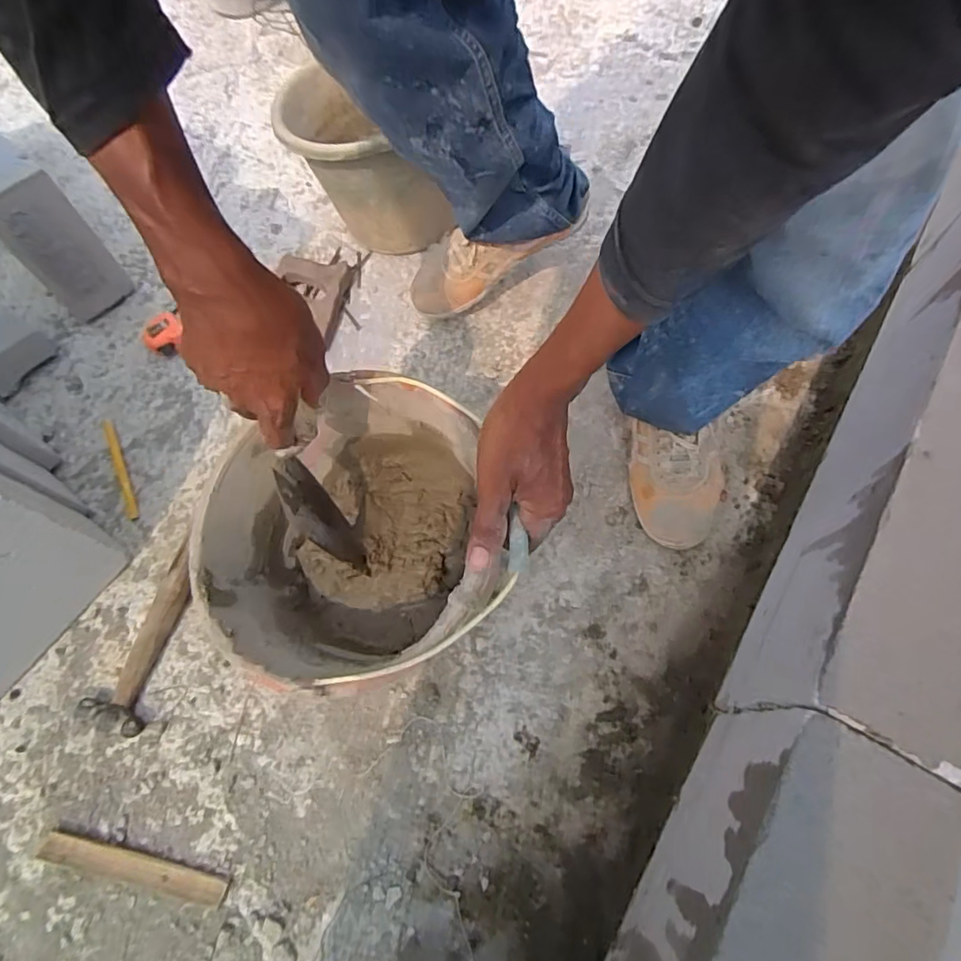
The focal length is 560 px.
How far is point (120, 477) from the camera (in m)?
0.767
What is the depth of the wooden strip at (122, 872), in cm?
55.5
